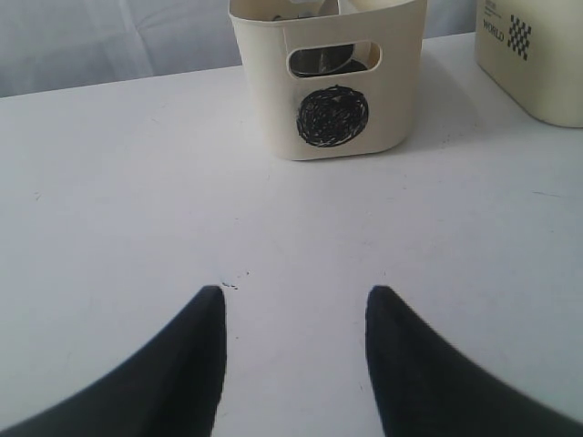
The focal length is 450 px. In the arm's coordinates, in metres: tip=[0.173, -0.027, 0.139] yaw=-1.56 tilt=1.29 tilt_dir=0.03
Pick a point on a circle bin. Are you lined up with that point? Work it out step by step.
Circle bin: pixel (402, 91)
Going straight down, the gripper lands: below the image
Error right in the image ~ 0.093 m
Error up in the image ~ 0.307 m
Image right, in the arm's axes = (cos(yaw), sin(yaw)) = (cos(-1.56), sin(-1.56)) = (0.011, -1.000)
Image up, in the arm's axes = (-sin(yaw), cos(yaw)) = (1.000, 0.011)
Move = error right * image right + error up * image up = 0.093 * (0.011, -1.000) + 0.307 * (1.000, 0.011) = (0.308, -0.090) m
New position = tip + move = (0.173, -0.027) + (0.308, -0.090) = (0.481, -0.117) m
Distance to move = sqrt(0.308**2 + (-0.090)**2) = 0.321 m
Lined up (within 0.02 m)? 0.321 >= 0.02, so no
